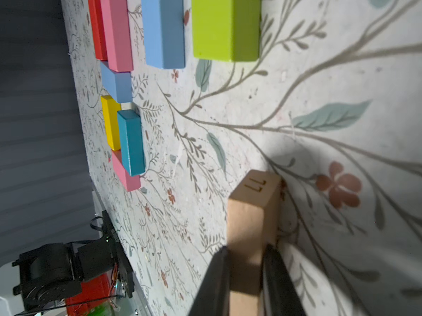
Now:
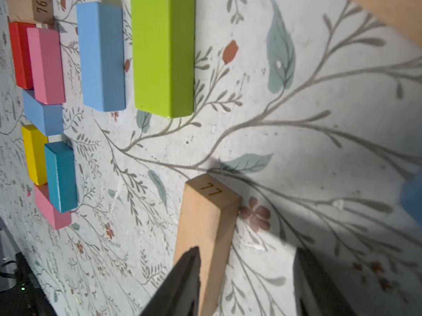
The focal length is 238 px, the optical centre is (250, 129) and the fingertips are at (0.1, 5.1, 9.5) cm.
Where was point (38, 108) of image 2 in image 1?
[111, 77]
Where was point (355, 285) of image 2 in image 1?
out of view
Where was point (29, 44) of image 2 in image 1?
[103, 15]
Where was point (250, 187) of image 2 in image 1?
[331, 148]
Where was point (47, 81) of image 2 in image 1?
[117, 49]
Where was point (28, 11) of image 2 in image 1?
out of view
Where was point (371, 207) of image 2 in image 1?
out of view
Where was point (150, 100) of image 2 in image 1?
[209, 48]
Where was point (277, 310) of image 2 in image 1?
[362, 310]
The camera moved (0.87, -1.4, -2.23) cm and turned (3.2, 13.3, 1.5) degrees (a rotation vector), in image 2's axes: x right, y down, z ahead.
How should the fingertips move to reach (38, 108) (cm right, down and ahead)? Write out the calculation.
Match in image 1: (111, 77)
Lens distortion: small, but non-square pixels can throw off triangulation
Estimated depth ≈ 22.4 cm
Right of the camera ≈ -19.9 cm
Down from the camera ≈ -1.8 cm
Offset = (right, down, depth) - fingertips = (-19.9, -1.8, 22.4) - (0.1, 5.1, 9.5) = (-20.0, -6.9, 12.9) cm
Would closing now pinch that exact spot? no
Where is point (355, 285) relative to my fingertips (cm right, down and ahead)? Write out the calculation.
Match in image 1: out of view, so can't triangulate
Estimated depth ≈ 8.6 cm
Right of the camera ≈ 3.8 cm
Down from the camera ≈ 5.3 cm
Offset = (right, down, depth) - fingertips = (3.8, 5.3, 8.6) - (0.1, 5.1, 9.5) = (3.7, 0.2, -0.9) cm
Would closing now pinch that exact spot? maybe
